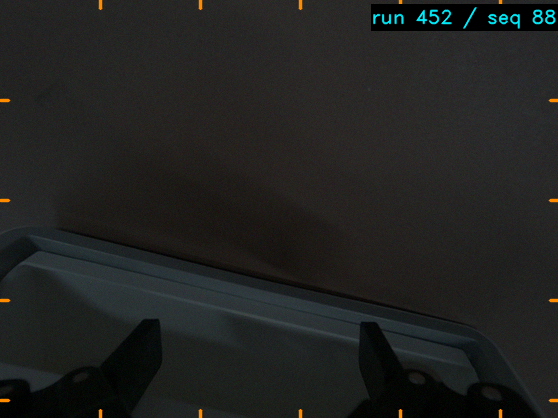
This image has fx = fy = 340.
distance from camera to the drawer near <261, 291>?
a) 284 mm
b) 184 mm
b

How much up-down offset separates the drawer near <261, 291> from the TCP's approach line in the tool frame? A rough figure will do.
up by 18 mm

